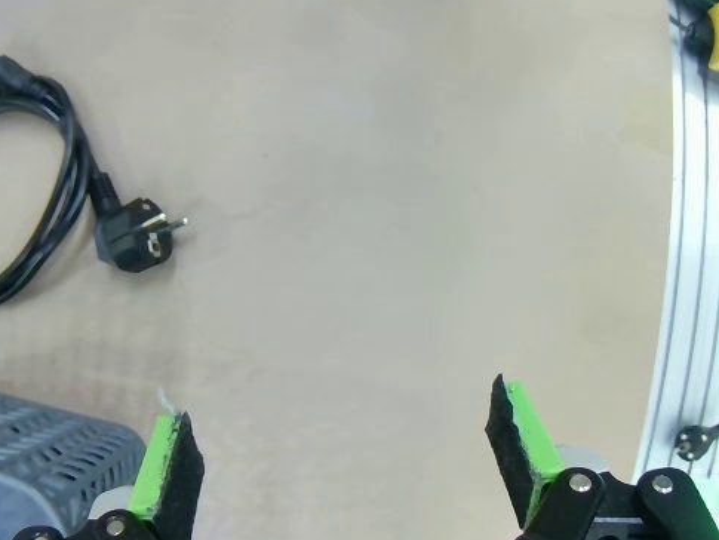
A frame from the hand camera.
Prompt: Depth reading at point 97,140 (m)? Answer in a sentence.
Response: Relative to the camera, point 97,140 sits at a depth of 0.295 metres.

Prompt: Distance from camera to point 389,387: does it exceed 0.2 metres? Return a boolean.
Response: True

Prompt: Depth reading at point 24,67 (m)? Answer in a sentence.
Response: Looking through the camera, point 24,67 is about 0.294 metres away.

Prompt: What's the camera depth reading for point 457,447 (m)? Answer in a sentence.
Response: Point 457,447 sits 0.297 metres from the camera.

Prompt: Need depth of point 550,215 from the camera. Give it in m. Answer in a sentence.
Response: From where the picture was taken, point 550,215 is about 0.301 metres away.

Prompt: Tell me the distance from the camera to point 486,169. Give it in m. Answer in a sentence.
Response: From where the picture was taken, point 486,169 is about 0.301 metres away.

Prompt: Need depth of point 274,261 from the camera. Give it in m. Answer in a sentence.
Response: The camera sees point 274,261 at a depth of 0.297 metres.

